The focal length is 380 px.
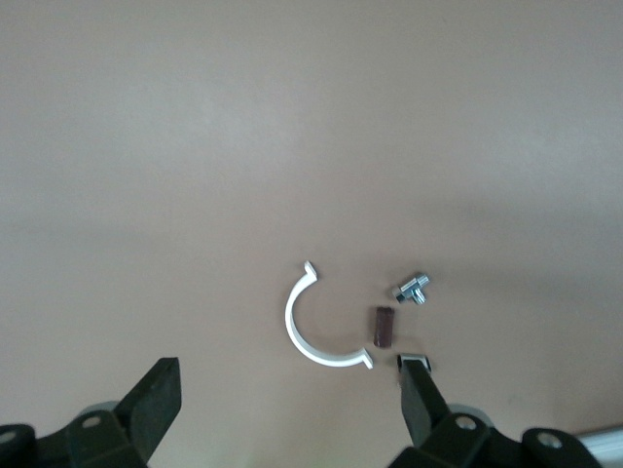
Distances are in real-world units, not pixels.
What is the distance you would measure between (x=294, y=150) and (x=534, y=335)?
48.4 cm

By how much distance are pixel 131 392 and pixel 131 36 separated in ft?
1.994

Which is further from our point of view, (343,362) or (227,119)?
(343,362)

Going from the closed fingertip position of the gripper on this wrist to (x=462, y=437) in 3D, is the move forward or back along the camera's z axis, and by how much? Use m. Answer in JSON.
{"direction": "back", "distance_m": 0.064}

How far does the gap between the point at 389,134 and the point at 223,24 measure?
0.293 metres

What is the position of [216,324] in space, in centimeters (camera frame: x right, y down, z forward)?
(-16.8, 14.7, 64.6)

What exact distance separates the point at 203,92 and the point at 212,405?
534 millimetres

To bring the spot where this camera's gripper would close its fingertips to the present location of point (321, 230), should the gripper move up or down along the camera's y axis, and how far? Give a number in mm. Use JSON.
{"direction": "up", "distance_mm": 74}

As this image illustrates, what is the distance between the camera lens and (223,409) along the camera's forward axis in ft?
2.223

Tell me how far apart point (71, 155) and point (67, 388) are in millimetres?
428

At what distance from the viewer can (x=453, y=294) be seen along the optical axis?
0.602m

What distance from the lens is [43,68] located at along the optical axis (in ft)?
1.920

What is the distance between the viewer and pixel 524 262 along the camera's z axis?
0.583m

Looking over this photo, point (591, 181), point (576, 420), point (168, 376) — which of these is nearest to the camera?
point (168, 376)

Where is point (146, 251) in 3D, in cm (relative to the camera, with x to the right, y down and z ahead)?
(-28.2, 2.2, 63.1)

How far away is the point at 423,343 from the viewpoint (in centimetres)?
62.2

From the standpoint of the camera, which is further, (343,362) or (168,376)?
(343,362)

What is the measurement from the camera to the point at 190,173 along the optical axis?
599mm

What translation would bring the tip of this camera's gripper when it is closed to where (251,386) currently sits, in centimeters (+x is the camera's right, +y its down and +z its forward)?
(-10.1, 19.9, 50.0)

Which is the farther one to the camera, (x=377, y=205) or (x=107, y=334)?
(x=107, y=334)

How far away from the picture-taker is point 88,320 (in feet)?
2.182

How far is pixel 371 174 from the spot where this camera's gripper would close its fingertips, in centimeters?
45.2

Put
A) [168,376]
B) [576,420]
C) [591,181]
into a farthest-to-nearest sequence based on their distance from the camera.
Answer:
[576,420] → [591,181] → [168,376]

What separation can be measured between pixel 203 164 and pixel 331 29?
276mm

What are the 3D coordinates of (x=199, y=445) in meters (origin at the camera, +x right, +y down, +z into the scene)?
(-0.215, 0.385, 0.697)

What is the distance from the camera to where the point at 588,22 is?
51.2 centimetres

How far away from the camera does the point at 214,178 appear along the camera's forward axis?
1.959 feet
